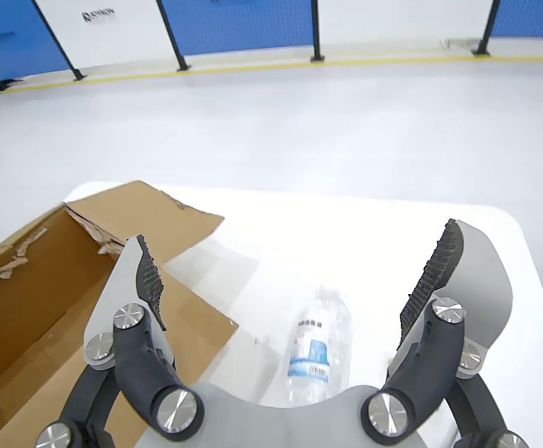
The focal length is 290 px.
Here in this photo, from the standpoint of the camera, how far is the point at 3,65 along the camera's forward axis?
3434 millimetres

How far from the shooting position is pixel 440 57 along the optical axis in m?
2.488

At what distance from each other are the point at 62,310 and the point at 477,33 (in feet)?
10.550

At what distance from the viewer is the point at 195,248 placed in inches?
22.62

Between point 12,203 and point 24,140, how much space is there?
932mm

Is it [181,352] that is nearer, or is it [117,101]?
[181,352]

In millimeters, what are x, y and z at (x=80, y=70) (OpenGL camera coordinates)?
(-2236, 1773, -3402)

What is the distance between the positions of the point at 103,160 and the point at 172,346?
6.971ft

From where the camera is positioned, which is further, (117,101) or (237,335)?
(117,101)

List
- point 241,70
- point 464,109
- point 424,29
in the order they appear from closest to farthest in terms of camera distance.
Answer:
point 464,109 → point 424,29 → point 241,70

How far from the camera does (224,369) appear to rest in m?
0.419

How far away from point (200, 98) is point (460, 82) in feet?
7.108

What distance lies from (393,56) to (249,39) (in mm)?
1391

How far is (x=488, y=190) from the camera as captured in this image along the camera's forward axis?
1.353 metres

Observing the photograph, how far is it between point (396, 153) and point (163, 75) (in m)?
2.573

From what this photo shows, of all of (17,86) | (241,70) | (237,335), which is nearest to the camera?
(237,335)

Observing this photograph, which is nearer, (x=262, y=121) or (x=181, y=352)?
(x=181, y=352)

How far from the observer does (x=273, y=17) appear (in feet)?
8.299

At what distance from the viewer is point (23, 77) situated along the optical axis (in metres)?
3.550

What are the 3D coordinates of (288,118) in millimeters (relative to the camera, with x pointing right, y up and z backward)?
(95, 747, -2075)

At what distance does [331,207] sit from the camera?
0.588 m

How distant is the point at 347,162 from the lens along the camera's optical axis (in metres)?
1.653

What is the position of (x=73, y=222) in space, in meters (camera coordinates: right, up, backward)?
(-0.332, 0.000, -0.498)
